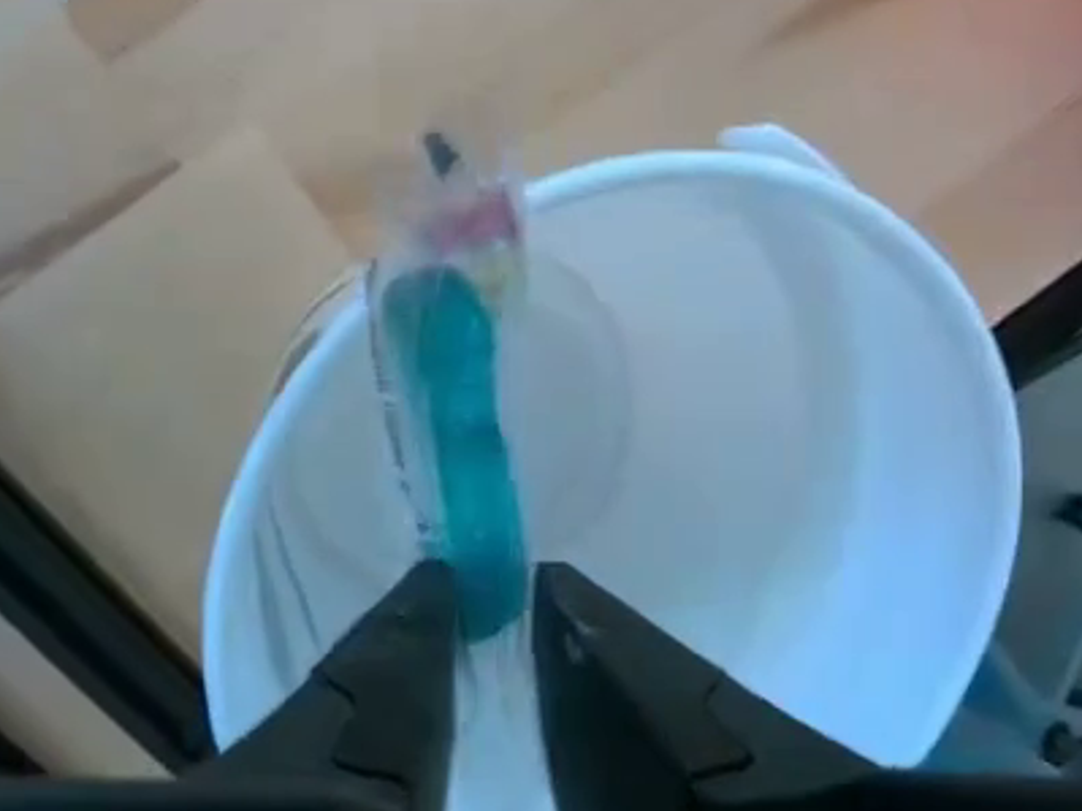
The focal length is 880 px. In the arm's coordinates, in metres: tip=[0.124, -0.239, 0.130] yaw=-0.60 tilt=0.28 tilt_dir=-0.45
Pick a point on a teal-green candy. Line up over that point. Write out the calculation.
Teal-green candy: at (456, 432)
Going straight down, the gripper lands at: (502, 608)
Gap right in the picture ~ -0.003 m
Gap up in the picture ~ 0.021 m
Picture right, in the arm's axes = (cos(yaw), sin(yaw)) = (cos(-0.60), sin(-0.60)) = (0.825, -0.565)
Picture up, in the arm's axes = (-sin(yaw), cos(yaw)) = (0.565, 0.825)
Move = gap right * picture right + gap up * picture up = -0.003 * (0.825, -0.565) + 0.021 * (0.565, 0.825) = (0.009, 0.019) m
Goal = tip + move = (0.124, -0.239) + (0.009, 0.019) = (0.133, -0.220) m
Distance to move = sqrt(0.009**2 + 0.019**2) = 0.021 m
Lined up to begin with (within 0.02 m)? 0.021 >= 0.02, so no
